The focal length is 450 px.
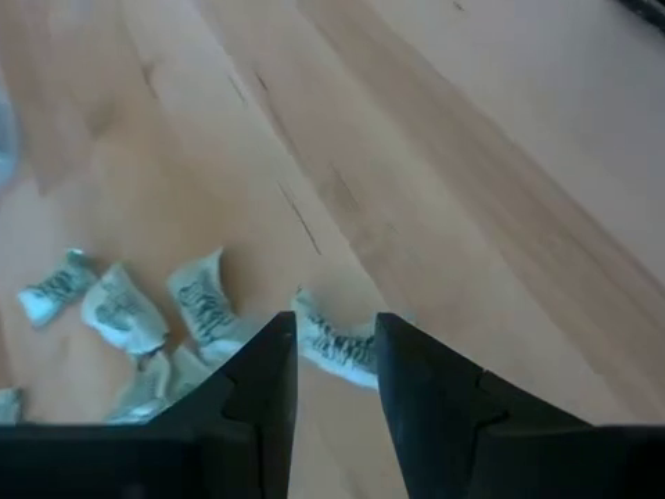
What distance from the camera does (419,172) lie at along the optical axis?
18.6cm

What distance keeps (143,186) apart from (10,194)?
97mm

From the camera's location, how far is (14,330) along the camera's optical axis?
218 mm

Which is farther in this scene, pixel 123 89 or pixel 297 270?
pixel 123 89

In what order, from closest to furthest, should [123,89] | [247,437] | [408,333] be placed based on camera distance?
[247,437] < [408,333] < [123,89]

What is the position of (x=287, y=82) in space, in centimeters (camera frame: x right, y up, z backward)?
(-2.2, 8.2, -21.9)

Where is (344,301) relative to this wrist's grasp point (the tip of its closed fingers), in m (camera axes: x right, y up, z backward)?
(0.003, 0.000, -0.068)

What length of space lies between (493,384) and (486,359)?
92mm

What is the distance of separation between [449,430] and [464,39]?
18.1cm

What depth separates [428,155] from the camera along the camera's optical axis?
18.7 cm

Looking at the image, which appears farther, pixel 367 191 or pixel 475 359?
pixel 367 191

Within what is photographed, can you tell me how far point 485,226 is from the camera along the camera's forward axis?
0.173m

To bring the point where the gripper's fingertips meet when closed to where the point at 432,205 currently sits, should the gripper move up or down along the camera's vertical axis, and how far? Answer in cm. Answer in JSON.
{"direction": "up", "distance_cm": 3.7}

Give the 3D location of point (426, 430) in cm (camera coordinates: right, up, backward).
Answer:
(1.6, -3.0, -7.6)

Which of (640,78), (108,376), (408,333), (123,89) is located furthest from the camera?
(123,89)

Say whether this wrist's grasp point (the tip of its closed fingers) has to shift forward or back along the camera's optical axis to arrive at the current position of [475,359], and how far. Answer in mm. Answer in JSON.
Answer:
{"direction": "forward", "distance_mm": 49}

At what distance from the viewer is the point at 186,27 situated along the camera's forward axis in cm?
25.2

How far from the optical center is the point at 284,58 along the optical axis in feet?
0.737

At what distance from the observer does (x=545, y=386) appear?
0.497ft

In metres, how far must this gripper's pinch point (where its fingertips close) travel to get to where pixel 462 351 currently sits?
0.070

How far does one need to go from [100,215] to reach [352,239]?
13.7cm

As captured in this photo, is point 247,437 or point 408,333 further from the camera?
point 408,333

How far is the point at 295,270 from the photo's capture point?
188 millimetres

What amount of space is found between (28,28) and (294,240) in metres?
0.269

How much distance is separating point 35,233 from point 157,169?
0.268ft

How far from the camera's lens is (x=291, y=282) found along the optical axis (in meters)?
0.186

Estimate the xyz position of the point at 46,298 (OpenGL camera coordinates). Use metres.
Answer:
(-0.141, -0.024, -0.209)
